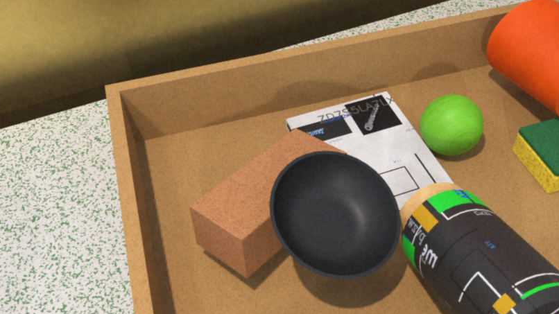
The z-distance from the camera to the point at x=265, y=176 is 0.501 meters.
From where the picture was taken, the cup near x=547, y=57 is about 0.558 meters away.
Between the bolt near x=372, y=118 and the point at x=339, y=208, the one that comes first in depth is the point at x=339, y=208.
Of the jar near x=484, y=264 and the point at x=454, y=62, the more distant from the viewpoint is the point at x=454, y=62.
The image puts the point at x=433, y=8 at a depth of 0.769 meters.
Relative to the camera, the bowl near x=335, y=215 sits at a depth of 0.485 meters.
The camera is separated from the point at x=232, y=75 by 0.590 meters.
